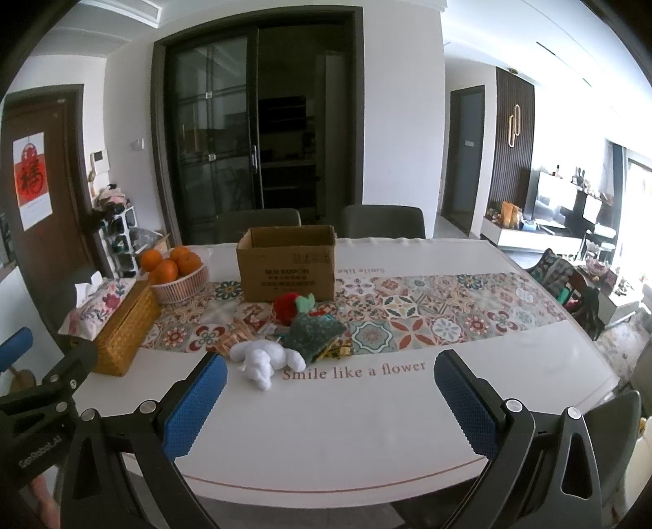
lens-to-white worktop located at <326, 431> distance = 344 millimetres
distance camera to the spot at <285, 151> = 1690 millimetres
depth margin the spot at <333, 147> over the white plush toy located at <265, 358> = 1299 millimetres
the spot at <271, 136>/the spot at <475, 200> farther from lens = The spot at <475, 200>
